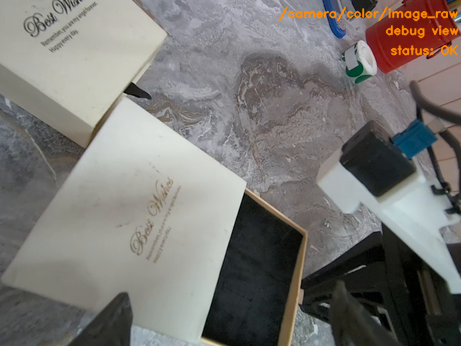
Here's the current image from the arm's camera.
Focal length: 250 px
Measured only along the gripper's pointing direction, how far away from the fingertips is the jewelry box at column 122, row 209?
Approximately 0.033 meters.

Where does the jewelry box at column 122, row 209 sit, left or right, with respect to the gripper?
Left.

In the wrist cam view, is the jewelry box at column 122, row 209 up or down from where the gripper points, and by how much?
0.015 meters up.

